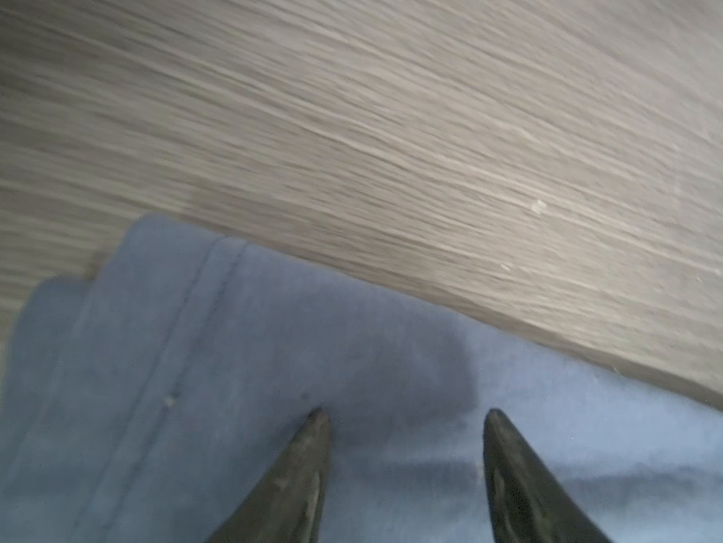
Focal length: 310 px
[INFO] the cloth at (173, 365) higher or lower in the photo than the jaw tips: higher
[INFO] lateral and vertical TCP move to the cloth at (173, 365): 62 millimeters left and 23 millimeters up
